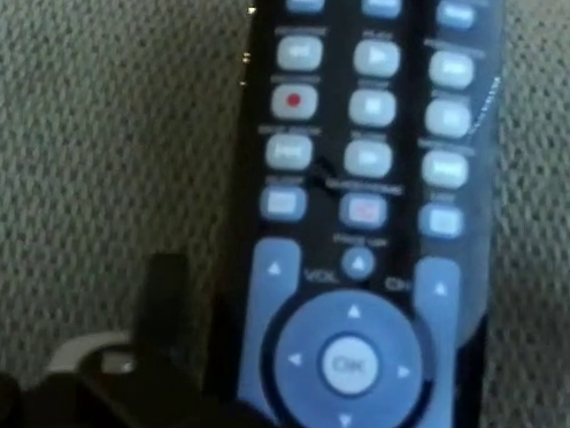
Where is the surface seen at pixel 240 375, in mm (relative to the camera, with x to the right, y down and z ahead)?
(-8, 27, 144)

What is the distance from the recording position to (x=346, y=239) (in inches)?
5.83

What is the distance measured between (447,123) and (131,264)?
70 mm

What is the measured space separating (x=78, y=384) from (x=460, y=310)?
0.068 metres

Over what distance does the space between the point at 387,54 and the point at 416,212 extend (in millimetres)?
29

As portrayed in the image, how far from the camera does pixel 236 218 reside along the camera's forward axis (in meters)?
0.152

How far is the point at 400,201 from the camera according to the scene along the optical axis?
0.492 feet

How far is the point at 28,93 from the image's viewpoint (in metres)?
0.184

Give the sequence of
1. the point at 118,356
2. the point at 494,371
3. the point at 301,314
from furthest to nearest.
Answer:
the point at 494,371 > the point at 301,314 > the point at 118,356

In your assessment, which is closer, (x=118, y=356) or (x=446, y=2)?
(x=118, y=356)

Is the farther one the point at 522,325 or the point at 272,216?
the point at 522,325

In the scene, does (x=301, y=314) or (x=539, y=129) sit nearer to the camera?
(x=301, y=314)

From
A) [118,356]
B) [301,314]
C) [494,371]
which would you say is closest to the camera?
[118,356]

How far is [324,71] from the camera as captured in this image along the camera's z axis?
154mm

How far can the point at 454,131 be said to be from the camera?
6.04 inches

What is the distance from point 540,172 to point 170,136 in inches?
3.15

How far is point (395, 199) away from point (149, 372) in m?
0.057

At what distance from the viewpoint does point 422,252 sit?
14.9 cm

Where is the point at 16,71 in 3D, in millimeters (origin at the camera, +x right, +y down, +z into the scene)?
(-61, -32, 186)

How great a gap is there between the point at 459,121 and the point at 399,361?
4.5 centimetres

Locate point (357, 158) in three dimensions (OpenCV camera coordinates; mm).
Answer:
(13, -10, 151)

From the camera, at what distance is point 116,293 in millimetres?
172

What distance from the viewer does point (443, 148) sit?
0.153 meters
